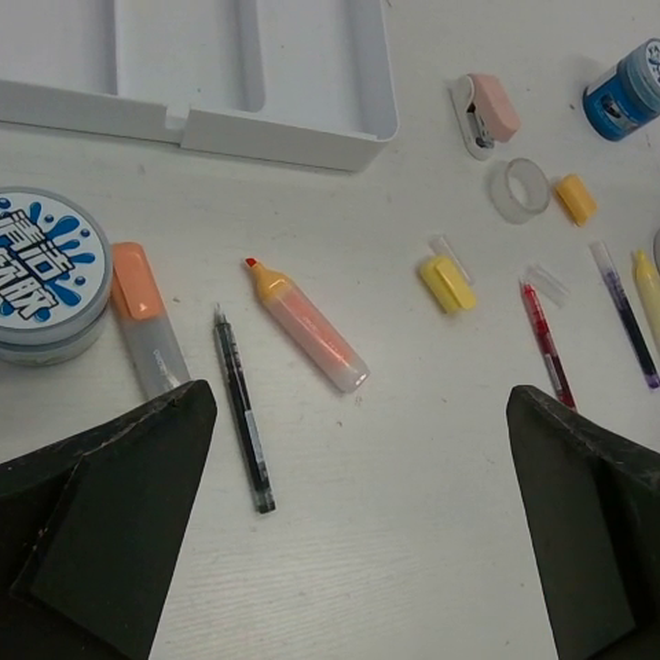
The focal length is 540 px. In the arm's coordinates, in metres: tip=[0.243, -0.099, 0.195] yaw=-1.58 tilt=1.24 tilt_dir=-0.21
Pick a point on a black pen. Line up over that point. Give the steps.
Black pen: pixel (242, 413)
Going straight down, the gripper lands at: (213, 449)
Error right in the picture ≈ 0.013 m
Error up in the picture ≈ 0.020 m
Picture right, in the arm's axes = (cos(yaw), sin(yaw)) = (cos(-1.58), sin(-1.58)) = (-0.009, -1.000)
Picture up, in the arm's axes = (-sin(yaw), cos(yaw)) = (1.000, -0.009)
Move = error right × picture right + error up × picture up = 0.013 × (-0.009, -1.000) + 0.020 × (1.000, -0.009) = (0.020, -0.013) m
New position = tip + move = (0.243, -0.099) + (0.020, -0.013) = (0.263, -0.112) m
Length of the move = √(0.020² + (-0.013)²) = 0.024 m
Lined up already (within 0.02 m)? 0.024 ≥ 0.02, so no
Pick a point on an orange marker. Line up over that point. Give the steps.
Orange marker: pixel (285, 301)
Going straight down, the gripper lands at: (213, 449)
Error right in the picture ≈ 0.031 m
Error up in the picture ≈ 0.087 m
Picture right, in the arm's axes = (cos(yaw), sin(yaw)) = (cos(-1.58), sin(-1.58)) = (-0.009, -1.000)
Picture up, in the arm's axes = (-sin(yaw), cos(yaw)) = (1.000, -0.009)
Move = error right × picture right + error up × picture up = 0.031 × (-0.009, -1.000) + 0.087 × (1.000, -0.009) = (0.087, -0.032) m
New position = tip + move = (0.243, -0.099) + (0.087, -0.032) = (0.330, -0.131) m
Length of the move = √(0.087² + (-0.032)²) = 0.093 m
Lined up already (within 0.02 m)? 0.093 ≥ 0.02, so no
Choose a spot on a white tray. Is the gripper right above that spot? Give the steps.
White tray: pixel (257, 79)
Going straight down, the gripper lands at: (213, 449)
Error right in the picture ≈ 0.001 m
Error up in the picture ≈ 0.232 m
Picture right, in the arm's axes = (cos(yaw), sin(yaw)) = (cos(-1.58), sin(-1.58)) = (-0.009, -1.000)
Picture up, in the arm's axes = (-sin(yaw), cos(yaw)) = (1.000, -0.009)
Move = error right × picture right + error up × picture up = 0.001 × (-0.009, -1.000) + 0.232 × (1.000, -0.009) = (0.232, -0.003) m
New position = tip + move = (0.243, -0.099) + (0.232, -0.003) = (0.475, -0.102) m
Length of the move = √(0.232² + (-0.003)²) = 0.232 m
Lined up (within 0.02 m)? 0.232 ≥ 0.02, so no
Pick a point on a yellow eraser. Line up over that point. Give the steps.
Yellow eraser: pixel (572, 191)
Going straight down, the gripper lands at: (213, 449)
Error right in the picture ≈ 0.279 m
Error up in the picture ≈ 0.230 m
Picture right, in the arm's axes = (cos(yaw), sin(yaw)) = (cos(-1.58), sin(-1.58)) = (-0.009, -1.000)
Picture up, in the arm's axes = (-sin(yaw), cos(yaw)) = (1.000, -0.009)
Move = error right × picture right + error up × picture up = 0.279 × (-0.009, -1.000) + 0.230 × (1.000, -0.009) = (0.227, -0.281) m
New position = tip + move = (0.243, -0.099) + (0.227, -0.281) = (0.470, -0.380) m
Length of the move = √(0.227² + (-0.281)²) = 0.361 m
Lined up already (within 0.02 m)? 0.361 ≥ 0.02, so no
